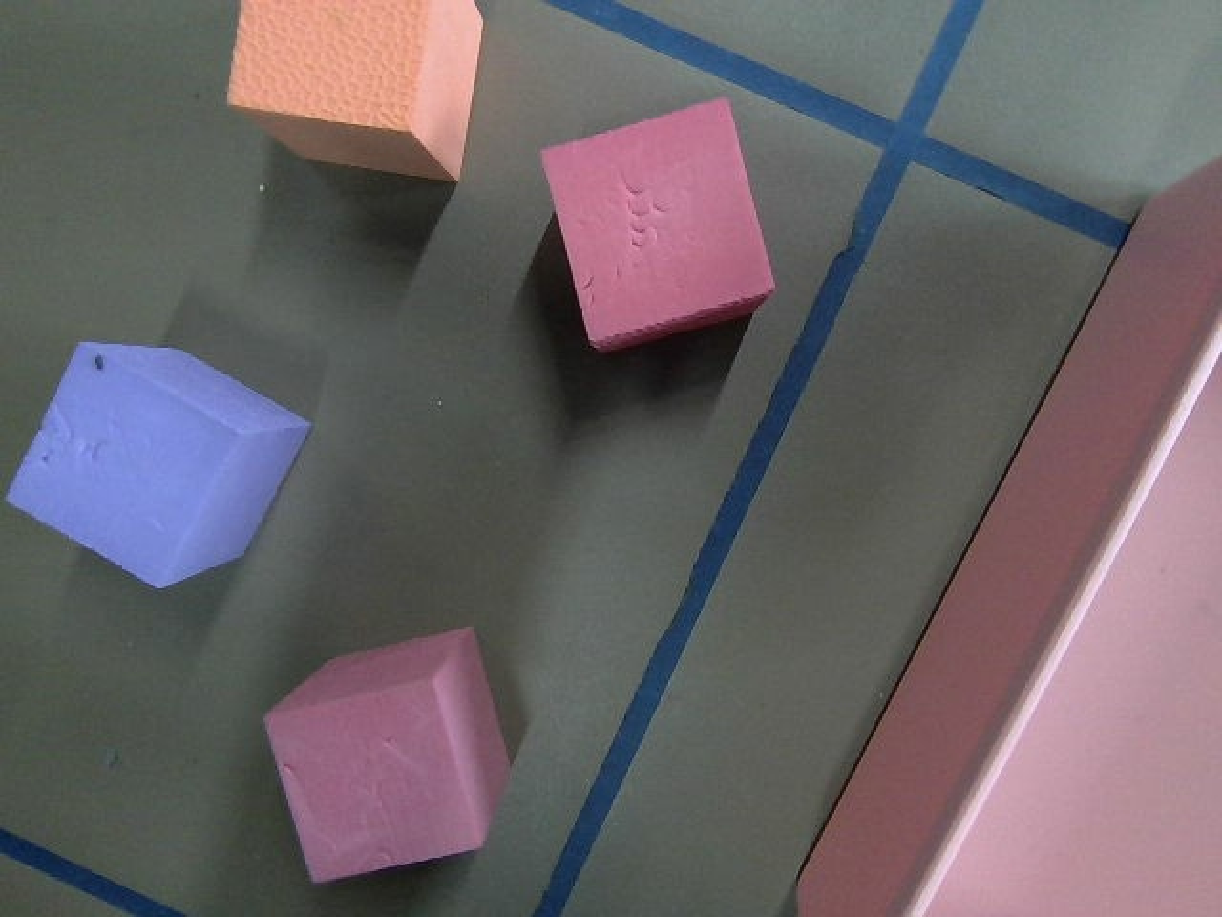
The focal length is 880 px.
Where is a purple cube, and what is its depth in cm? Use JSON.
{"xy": [159, 459], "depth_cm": 28.4}
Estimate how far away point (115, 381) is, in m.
0.282
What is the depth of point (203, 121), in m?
0.334
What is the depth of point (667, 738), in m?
0.340
